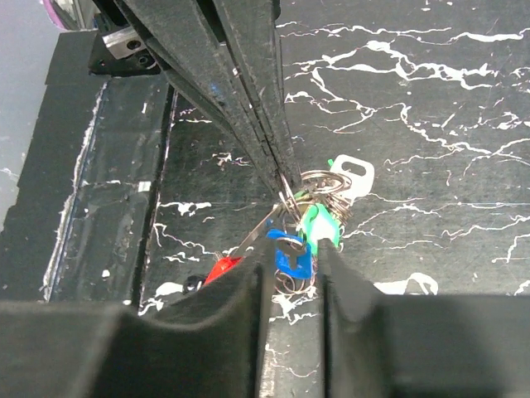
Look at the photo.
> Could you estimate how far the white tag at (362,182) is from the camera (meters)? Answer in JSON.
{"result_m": 0.284}
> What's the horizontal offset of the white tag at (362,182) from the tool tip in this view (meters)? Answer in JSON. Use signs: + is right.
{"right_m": 0.048}
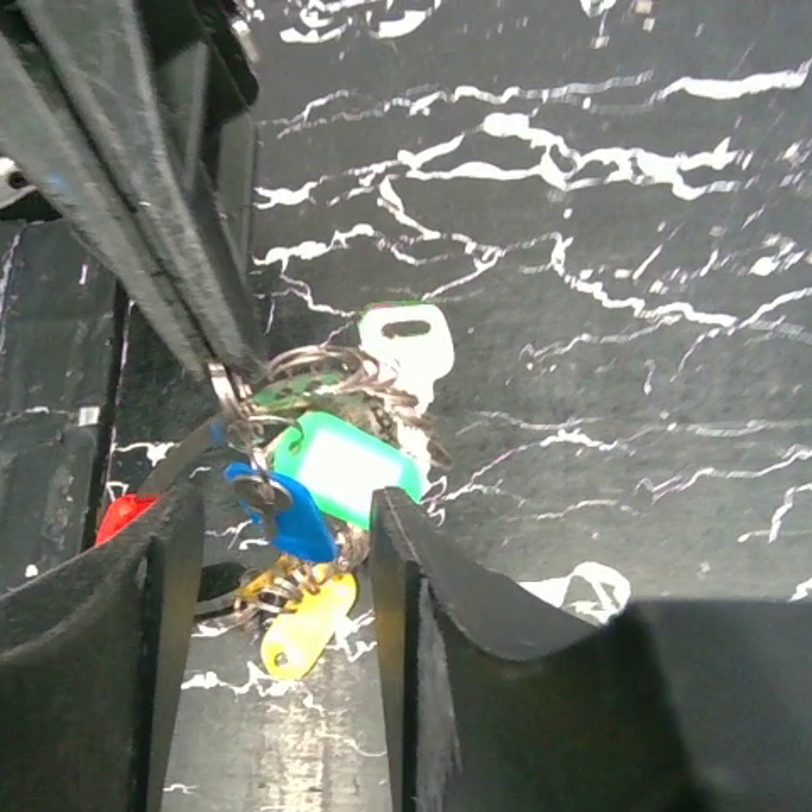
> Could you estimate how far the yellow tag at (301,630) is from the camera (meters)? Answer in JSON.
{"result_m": 0.280}
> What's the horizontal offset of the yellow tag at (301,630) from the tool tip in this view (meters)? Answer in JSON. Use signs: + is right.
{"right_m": 0.001}
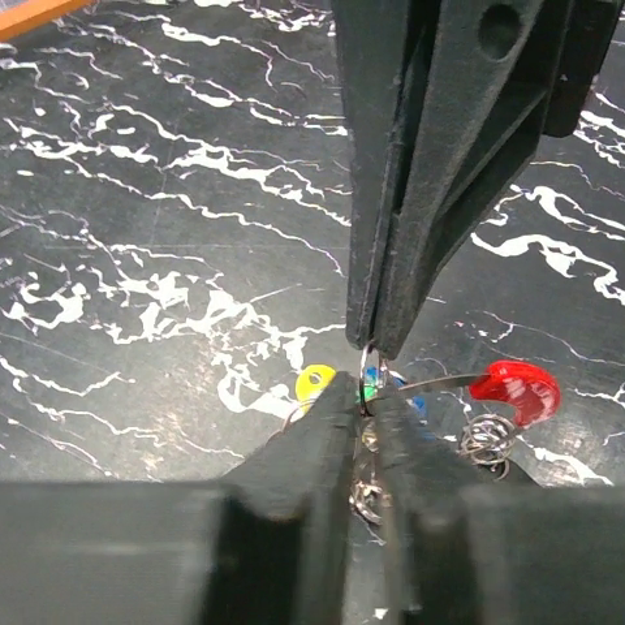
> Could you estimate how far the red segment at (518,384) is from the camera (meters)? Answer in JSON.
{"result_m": 0.173}
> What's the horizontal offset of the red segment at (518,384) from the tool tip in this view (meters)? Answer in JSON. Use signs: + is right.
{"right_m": 0.047}
